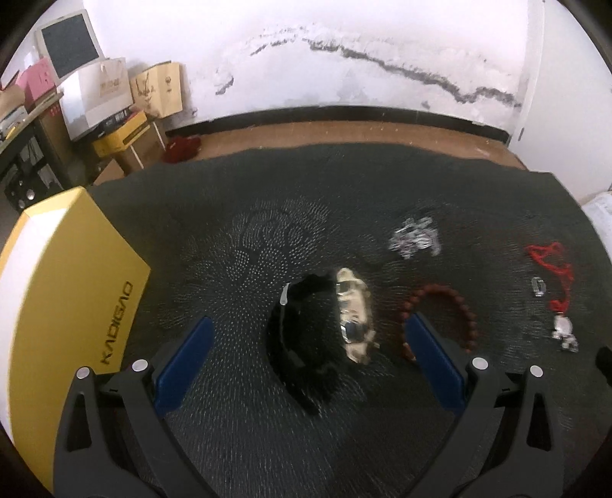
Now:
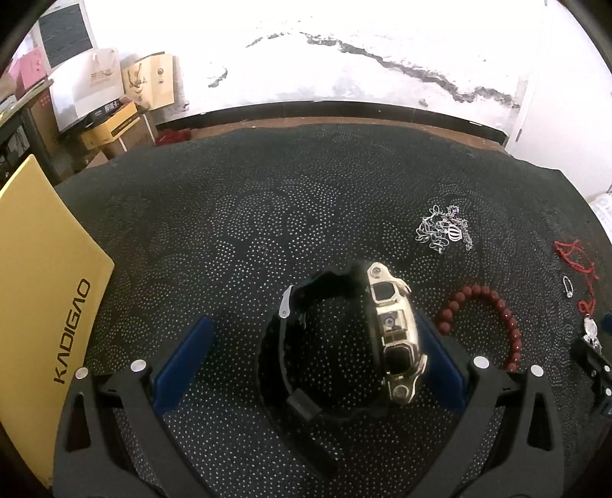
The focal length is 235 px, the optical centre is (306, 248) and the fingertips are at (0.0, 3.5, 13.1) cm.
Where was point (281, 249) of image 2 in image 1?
[284, 256]
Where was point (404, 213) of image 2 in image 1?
[382, 226]
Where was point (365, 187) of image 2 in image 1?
[352, 204]
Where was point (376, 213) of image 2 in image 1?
[359, 226]
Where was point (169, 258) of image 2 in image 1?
[198, 264]
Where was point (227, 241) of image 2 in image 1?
[243, 250]
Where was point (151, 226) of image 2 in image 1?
[179, 239]
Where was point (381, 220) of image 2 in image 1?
[362, 233]
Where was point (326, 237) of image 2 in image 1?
[318, 247]
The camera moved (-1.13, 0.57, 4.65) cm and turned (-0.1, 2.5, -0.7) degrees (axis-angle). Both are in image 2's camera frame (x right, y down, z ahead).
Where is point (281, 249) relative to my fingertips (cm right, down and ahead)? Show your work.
Same point in image 1: (284, 256)
Lens distortion: small
With the camera's turn undone = (284, 256) rotated by (0.1, -2.5, 0.7) degrees = (274, 255)
Disparity in x = 274 - 281 = -7 px, too small to triangulate
Depth ~ 13.9 cm
Right of the camera = (x - centre x) * depth / focal length = (281 - 306) * 13.9 / 235 = -1.5 cm
Down from the camera = (y - centre y) * depth / focal length = (249 - 248) * 13.9 / 235 = 0.1 cm
Offset = (right, down, depth) - fingertips = (-1.5, 0.1, 13.9) - (0.0, 3.5, 13.1) = (-1.5, -3.4, 0.8) cm
Would the fingertips close on that exact spot? no
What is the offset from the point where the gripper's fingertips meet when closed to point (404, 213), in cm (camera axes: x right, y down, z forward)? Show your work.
Same point in image 1: (382, 226)
Lens distortion: too large to triangulate
Depth ~ 15.4 cm
Right of the camera ~ 6.9 cm
Down from the camera ~ -2.4 cm
Offset = (right, down, depth) - fingertips = (6.9, -2.4, 15.4) - (0.0, 3.5, 13.1) = (6.9, -5.9, 2.3) cm
Would the fingertips close on that exact spot? no
